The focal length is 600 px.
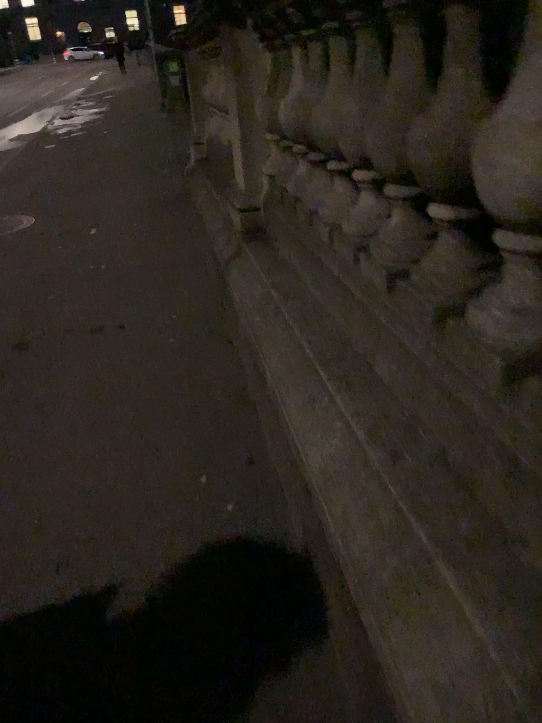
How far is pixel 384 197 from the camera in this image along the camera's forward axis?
1.56 metres

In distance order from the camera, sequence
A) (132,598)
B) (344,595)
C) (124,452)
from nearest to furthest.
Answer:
1. (344,595)
2. (132,598)
3. (124,452)

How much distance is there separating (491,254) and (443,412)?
0.98 ft

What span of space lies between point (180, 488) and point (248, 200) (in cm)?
146

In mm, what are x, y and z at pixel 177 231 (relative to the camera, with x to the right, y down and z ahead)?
(-709, -941, 4617)

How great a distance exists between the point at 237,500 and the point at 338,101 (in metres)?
1.27

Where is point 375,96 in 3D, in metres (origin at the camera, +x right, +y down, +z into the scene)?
(0.26, -0.62, 1.45)

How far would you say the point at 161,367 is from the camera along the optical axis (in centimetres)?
278

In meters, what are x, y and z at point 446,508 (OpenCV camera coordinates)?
(0.30, 0.26, 1.01)

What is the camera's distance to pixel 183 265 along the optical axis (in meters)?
3.95

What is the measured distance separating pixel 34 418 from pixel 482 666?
2.16 m

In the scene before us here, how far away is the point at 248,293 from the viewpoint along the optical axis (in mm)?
2465

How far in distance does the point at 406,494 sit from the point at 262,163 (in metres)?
1.99

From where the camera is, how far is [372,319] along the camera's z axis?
150 cm

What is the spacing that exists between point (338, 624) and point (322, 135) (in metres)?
1.38

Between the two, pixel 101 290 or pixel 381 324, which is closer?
pixel 381 324

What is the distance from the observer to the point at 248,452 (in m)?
2.17

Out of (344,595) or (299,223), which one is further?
(299,223)

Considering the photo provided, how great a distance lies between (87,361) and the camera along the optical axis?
9.58 ft

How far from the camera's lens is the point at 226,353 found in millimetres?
2846

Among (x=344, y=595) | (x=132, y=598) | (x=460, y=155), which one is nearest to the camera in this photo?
(x=460, y=155)

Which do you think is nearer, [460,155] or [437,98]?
[460,155]

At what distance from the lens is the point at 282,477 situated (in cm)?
189
